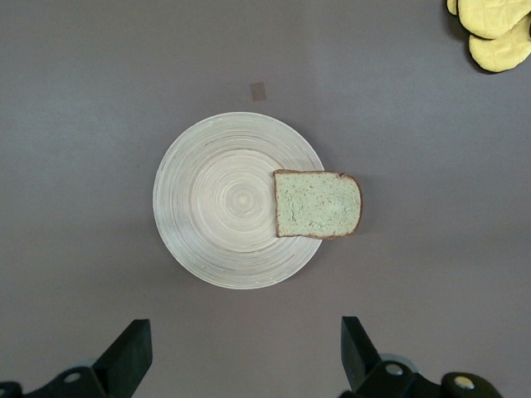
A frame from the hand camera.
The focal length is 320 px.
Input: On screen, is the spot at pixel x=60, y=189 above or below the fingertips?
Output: Above.
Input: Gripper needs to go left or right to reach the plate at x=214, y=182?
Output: Left.
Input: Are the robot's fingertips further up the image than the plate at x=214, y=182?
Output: No.
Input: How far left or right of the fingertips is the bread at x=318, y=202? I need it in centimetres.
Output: Right: 9.2 cm.
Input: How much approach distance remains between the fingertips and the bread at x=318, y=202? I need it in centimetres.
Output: 36.9 cm.
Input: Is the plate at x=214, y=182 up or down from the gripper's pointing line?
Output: Up.
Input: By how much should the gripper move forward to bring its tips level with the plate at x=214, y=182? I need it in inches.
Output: 16.2 in.
